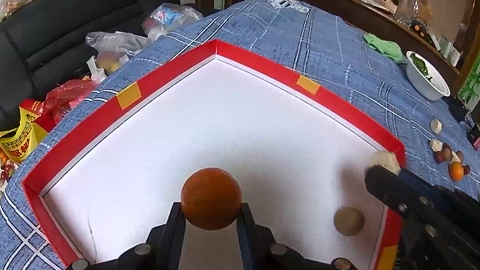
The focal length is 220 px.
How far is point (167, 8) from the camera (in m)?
0.720
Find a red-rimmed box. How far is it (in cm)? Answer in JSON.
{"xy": [178, 71], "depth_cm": 21.6}
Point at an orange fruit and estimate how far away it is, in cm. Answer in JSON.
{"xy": [211, 203], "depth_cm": 10.1}
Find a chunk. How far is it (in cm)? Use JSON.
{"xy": [386, 162], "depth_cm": 10.0}
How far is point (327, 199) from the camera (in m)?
0.152
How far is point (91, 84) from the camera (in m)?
0.578
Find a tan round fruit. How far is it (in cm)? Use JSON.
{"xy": [349, 221], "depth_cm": 12.6}
